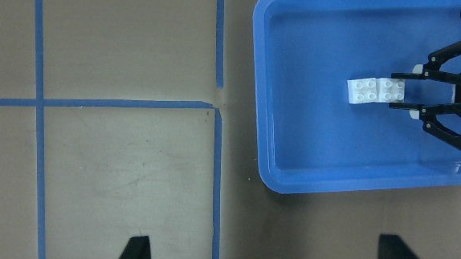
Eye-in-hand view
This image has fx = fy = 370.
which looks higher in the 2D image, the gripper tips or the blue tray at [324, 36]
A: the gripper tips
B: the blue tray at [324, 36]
B: the blue tray at [324, 36]
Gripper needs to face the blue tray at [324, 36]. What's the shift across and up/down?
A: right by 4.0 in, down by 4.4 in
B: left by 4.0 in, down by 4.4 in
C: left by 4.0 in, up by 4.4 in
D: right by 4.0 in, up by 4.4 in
D: right by 4.0 in, up by 4.4 in
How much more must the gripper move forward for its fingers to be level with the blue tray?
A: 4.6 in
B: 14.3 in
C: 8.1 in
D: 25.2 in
B: 14.3 in
